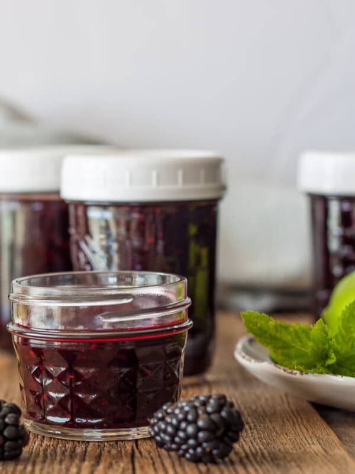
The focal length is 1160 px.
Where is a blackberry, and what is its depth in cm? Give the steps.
Pixel: (197, 428)
Endpoints: (149, 429), (242, 425)
Apparent span = sqrt((242 - 149)^2 + (429 - 425)^2) = 93 px
Real span ≈ 3.3 cm
Depth = focal length * real span / apparent span = 1160 * 3.3 / 93 = 41.2 cm
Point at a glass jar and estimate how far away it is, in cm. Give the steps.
Pixel: (151, 223)
Endpoints: (102, 156), (213, 346)
Apparent span = sqrt((213 - 102)^2 + (346 - 156)^2) = 220 px
Real span ≈ 9.9 cm
Depth = focal length * real span / apparent span = 1160 * 9.9 / 220 = 52.2 cm
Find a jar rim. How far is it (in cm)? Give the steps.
Pixel: (98, 302)
Endpoints: (11, 306), (190, 300)
Apparent span = sqrt((190 - 11)^2 + (306 - 300)^2) = 179 px
Real span ≈ 6.9 cm
Depth = focal length * real span / apparent span = 1160 * 6.9 / 179 = 44.7 cm
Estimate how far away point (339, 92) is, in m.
0.637
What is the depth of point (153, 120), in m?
0.660
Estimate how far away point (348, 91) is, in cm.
63.4
